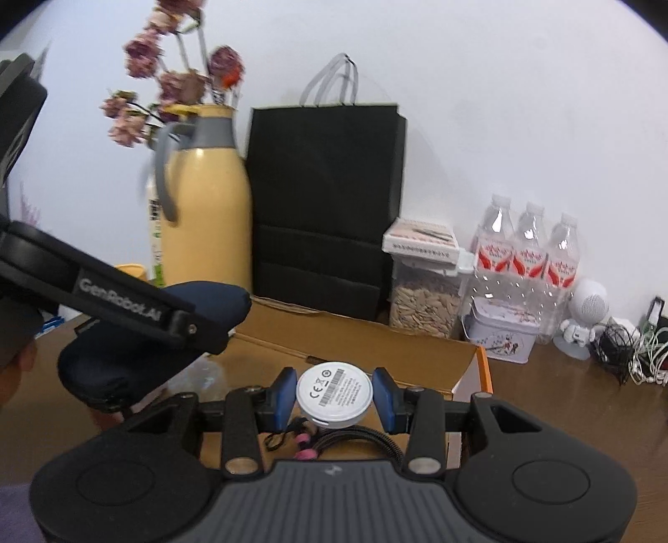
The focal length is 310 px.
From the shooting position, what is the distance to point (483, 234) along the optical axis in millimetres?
443

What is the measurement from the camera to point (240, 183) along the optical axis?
0.38 metres

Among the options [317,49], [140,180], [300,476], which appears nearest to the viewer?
[300,476]

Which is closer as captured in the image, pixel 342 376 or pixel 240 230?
pixel 342 376

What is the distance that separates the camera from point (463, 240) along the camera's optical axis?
49.6 cm

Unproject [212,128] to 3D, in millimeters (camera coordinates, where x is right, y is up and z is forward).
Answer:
(-160, 226, 337)

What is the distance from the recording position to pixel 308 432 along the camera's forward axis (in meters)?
0.24

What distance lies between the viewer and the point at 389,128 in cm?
35.9

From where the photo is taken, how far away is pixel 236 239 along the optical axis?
40.1 centimetres

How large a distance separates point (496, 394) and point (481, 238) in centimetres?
24.2

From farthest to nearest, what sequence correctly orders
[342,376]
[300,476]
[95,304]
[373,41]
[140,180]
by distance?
1. [140,180]
2. [373,41]
3. [342,376]
4. [95,304]
5. [300,476]

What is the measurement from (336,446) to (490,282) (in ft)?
1.16

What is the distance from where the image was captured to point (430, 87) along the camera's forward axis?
41.2 centimetres

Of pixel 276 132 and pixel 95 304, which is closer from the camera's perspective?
pixel 95 304

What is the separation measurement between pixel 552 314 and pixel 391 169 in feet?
1.18

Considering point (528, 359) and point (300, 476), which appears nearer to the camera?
point (300, 476)

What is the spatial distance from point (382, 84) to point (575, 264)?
1.452 feet

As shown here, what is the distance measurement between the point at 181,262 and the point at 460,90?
0.51m

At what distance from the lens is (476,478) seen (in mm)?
49

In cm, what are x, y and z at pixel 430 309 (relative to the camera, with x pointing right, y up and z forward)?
(13.4, -1.1, 41.9)

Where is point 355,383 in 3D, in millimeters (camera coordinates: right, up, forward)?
(9, -35, 128)

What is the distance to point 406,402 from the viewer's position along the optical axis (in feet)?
0.33

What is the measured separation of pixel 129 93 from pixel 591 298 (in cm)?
94.2
